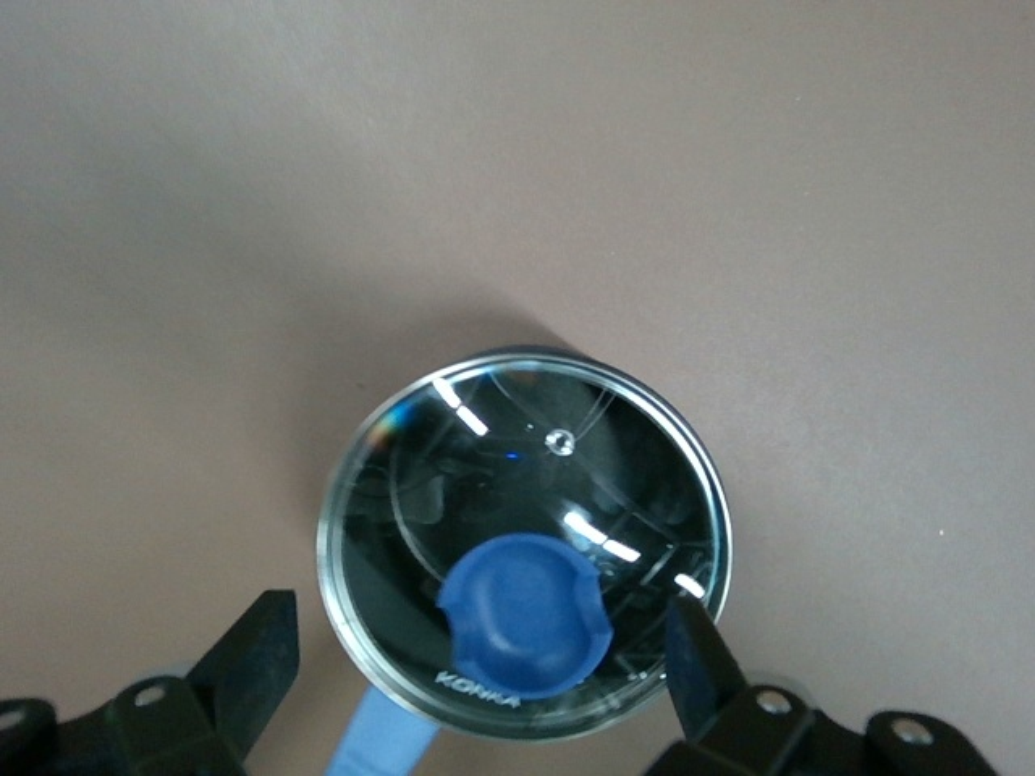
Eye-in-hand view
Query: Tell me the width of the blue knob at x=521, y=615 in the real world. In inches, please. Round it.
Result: Side to side, the width of the blue knob at x=521, y=615 is about 2 inches.
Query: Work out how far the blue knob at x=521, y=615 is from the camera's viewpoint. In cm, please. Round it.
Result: The z-distance from the camera to the blue knob at x=521, y=615 is 22 centimeters.
